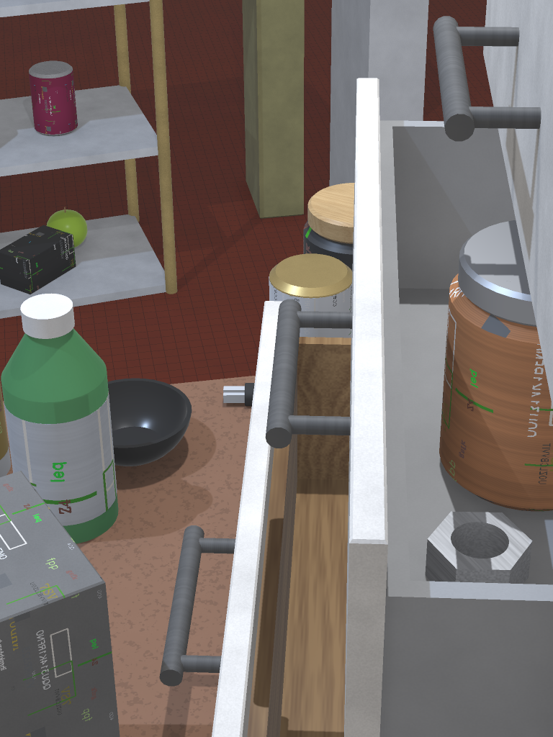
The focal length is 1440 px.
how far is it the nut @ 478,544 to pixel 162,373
1.731 m or so.

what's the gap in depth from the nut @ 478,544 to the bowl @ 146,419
The bowl @ 146,419 is 0.358 m farther back.

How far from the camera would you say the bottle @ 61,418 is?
Estimated at 0.834 m.

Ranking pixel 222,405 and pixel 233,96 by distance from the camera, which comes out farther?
Pixel 233,96 sits farther back.

